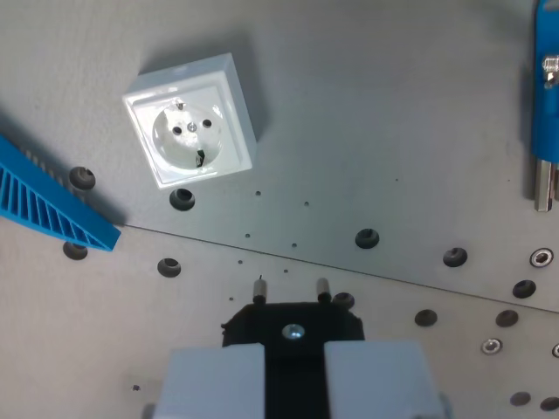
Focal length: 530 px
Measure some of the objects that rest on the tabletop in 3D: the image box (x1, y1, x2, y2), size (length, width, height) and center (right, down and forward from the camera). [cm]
1. white power socket: [123, 54, 256, 189]; [6.2, 6.1, 5.1]; [-5.1, -5.7, 32.8] cm

